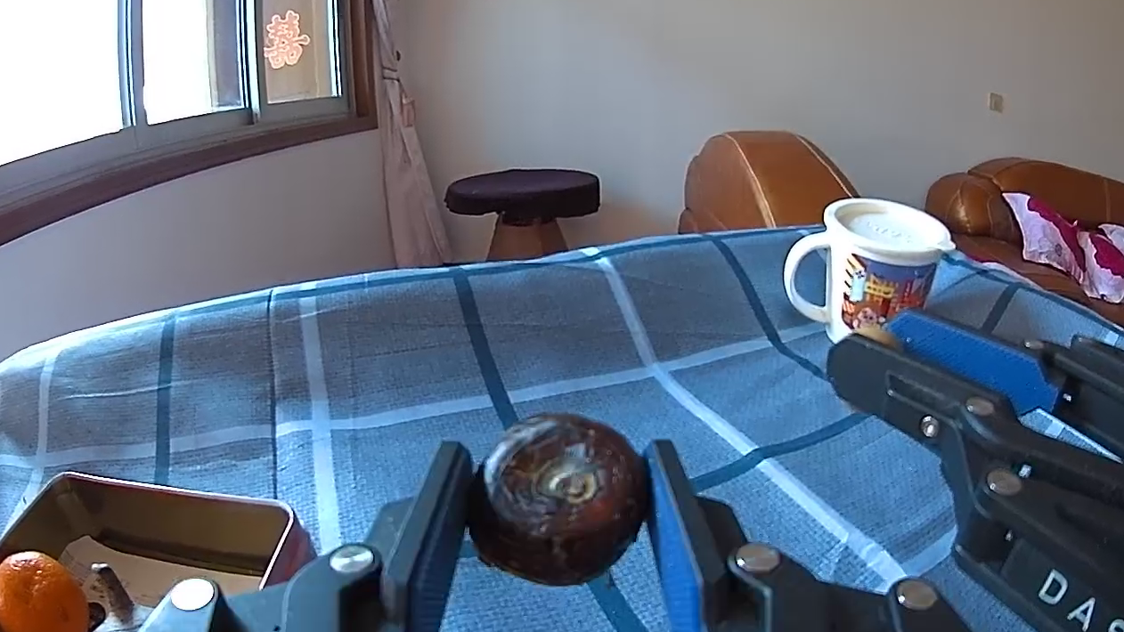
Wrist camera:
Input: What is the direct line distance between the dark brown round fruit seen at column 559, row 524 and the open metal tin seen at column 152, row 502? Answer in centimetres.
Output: 19.3 cm.
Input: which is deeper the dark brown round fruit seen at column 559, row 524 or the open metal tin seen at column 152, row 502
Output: The open metal tin.
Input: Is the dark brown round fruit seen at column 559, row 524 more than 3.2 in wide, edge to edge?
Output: No.
